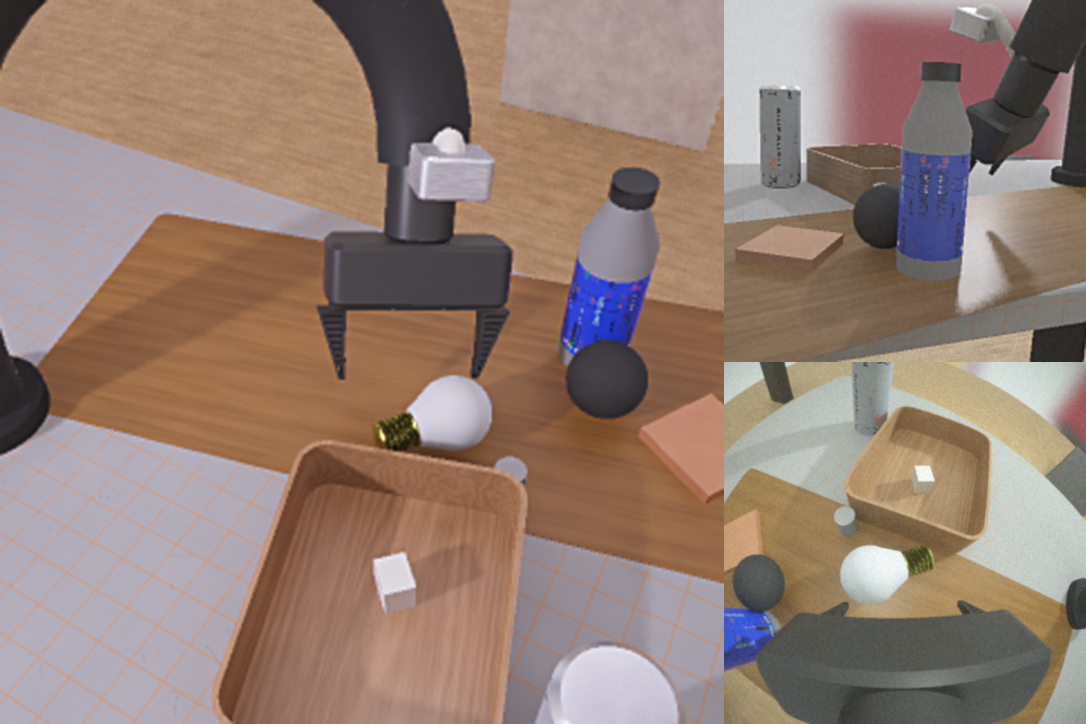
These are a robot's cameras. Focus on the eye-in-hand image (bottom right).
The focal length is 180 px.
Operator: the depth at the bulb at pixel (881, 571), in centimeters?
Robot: I'd say 13.9 centimeters.
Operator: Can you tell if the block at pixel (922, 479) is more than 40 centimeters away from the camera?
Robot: No.
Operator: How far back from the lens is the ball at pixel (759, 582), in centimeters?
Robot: Roughly 11.9 centimeters.
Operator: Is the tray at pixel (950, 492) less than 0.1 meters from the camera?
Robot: No.
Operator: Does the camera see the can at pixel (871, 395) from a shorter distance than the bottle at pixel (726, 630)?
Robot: No.
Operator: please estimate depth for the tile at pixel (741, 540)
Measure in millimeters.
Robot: The camera is 164 millimeters from the tile at pixel (741, 540).
